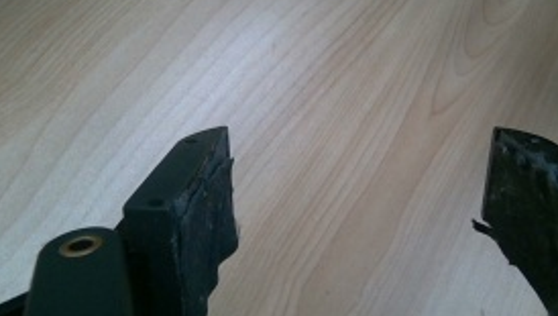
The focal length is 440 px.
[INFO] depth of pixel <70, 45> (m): 0.19
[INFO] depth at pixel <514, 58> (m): 0.24
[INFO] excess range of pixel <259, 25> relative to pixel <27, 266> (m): 0.05
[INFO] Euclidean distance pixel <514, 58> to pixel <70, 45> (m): 0.22
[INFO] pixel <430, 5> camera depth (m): 0.24
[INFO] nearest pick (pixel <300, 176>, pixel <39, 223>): pixel <39, 223>
